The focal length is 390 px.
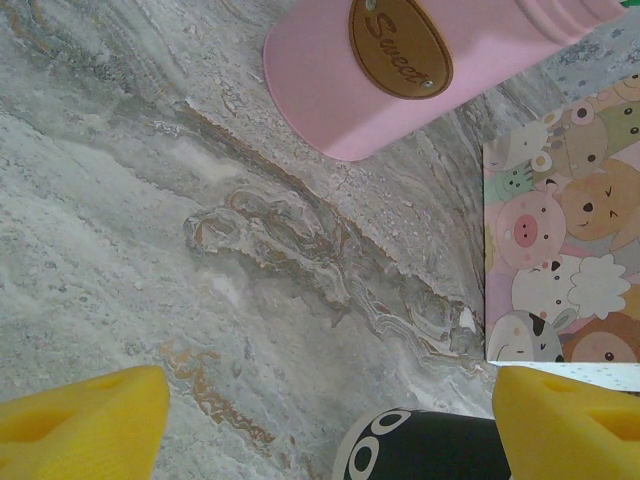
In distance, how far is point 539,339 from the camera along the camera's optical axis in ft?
0.93

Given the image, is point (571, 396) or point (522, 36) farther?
point (522, 36)

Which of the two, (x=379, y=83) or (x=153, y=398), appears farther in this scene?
(x=379, y=83)

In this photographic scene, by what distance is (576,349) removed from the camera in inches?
10.38

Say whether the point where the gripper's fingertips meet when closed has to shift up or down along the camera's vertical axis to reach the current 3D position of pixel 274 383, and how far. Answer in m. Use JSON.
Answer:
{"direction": "down", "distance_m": 0.036}

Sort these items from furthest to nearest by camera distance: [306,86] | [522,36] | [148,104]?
[306,86] > [148,104] > [522,36]

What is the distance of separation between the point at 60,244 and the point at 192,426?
0.305ft

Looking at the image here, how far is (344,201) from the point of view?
254 mm

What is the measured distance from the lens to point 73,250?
155 millimetres

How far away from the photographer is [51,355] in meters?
0.14

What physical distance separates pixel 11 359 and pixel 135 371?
87 millimetres

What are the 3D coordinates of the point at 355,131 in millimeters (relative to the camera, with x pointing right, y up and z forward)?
(18, 63, 225)

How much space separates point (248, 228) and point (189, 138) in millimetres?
54

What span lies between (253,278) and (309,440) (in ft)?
0.29

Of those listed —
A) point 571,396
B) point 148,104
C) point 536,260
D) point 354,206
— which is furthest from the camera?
point 536,260

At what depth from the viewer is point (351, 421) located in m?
0.22

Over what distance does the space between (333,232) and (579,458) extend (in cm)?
18.7

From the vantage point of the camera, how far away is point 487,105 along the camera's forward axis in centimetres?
41.6

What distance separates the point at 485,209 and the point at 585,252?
95 mm

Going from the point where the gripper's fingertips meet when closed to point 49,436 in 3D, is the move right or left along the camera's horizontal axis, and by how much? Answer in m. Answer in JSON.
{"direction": "left", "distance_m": 0.044}

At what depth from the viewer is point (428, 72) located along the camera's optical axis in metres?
0.18

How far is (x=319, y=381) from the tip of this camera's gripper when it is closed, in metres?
0.13

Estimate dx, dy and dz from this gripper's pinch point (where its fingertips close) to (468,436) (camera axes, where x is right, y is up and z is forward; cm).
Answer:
(5.3, -3.9, 5.5)

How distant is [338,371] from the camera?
22.1 centimetres

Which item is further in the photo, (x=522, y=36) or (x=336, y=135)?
(x=336, y=135)

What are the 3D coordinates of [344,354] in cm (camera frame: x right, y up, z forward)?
(1.1, -6.6, 22.6)

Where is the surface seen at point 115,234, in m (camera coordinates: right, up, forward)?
(-0.089, 0.003, 0.166)
